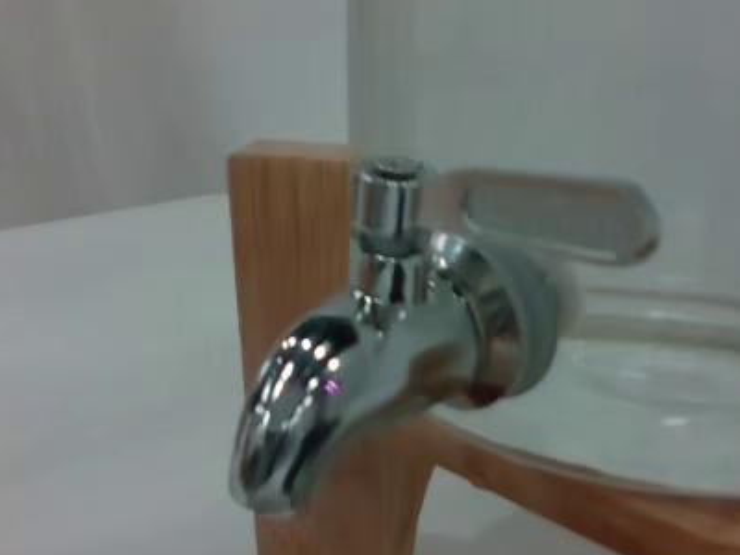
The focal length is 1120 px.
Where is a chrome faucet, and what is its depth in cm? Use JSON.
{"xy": [446, 315], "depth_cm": 19.3}
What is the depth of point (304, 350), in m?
0.185
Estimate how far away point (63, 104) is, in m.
0.921
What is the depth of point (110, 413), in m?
0.460
